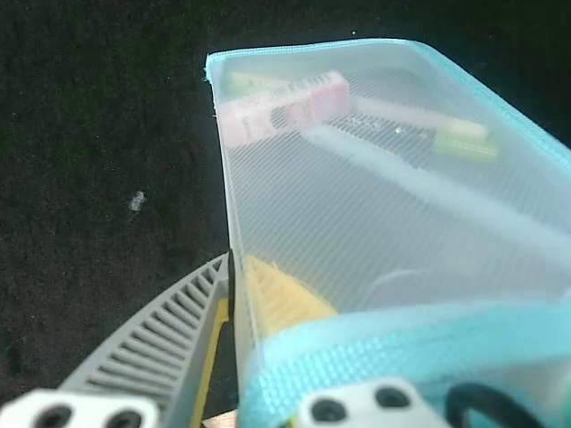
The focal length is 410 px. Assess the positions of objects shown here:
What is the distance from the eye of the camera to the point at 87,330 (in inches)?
9.69

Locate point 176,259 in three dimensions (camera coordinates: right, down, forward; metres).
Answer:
(-0.065, 0.027, 0.243)

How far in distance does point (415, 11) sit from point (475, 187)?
0.345ft

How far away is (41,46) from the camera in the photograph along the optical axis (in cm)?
22.0

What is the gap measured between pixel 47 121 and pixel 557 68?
0.966 ft

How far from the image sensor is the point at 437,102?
224mm

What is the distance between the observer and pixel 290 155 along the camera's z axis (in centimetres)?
21.3

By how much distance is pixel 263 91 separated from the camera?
21.6 cm

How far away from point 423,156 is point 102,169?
177 millimetres

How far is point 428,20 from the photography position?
0.762ft

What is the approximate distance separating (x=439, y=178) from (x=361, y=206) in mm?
48

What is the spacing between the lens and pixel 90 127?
22.7 centimetres

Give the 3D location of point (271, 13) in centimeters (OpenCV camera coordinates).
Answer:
(-0.8, -11.0, 22.5)

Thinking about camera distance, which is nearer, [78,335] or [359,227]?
[359,227]

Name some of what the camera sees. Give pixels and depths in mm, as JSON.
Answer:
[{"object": "pouch", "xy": [358, 224], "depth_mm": 189}]

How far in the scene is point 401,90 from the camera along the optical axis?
225 millimetres
